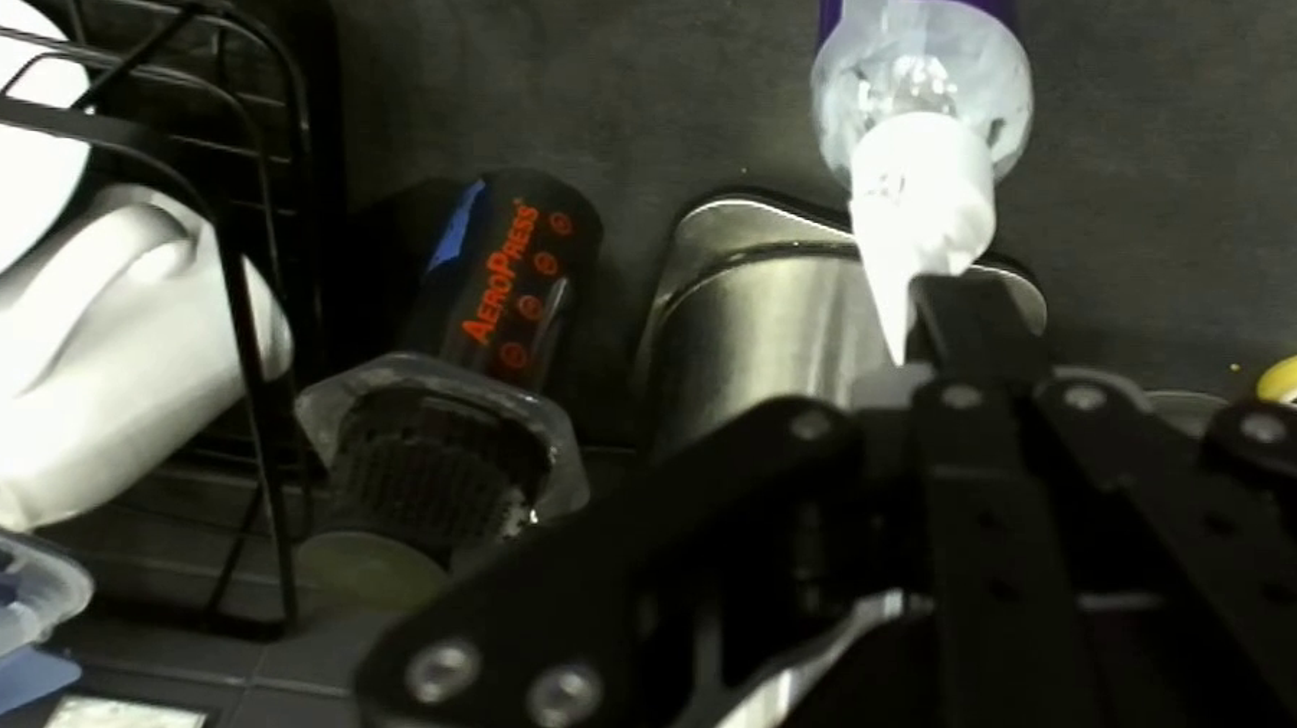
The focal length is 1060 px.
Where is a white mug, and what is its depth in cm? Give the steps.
Pixel: (91, 351)
Edges: (5, 273), (157, 465)
Apparent span = sqrt((157 - 5)**2 + (465 - 273)**2) = 245 px
Actual span ~ 8.0 cm
Distance = focal length * actual span / apparent span = 1060 * 8.0 / 245 = 34.6 cm
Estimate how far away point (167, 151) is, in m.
0.287
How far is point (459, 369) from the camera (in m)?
0.347
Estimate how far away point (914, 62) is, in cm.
20.4
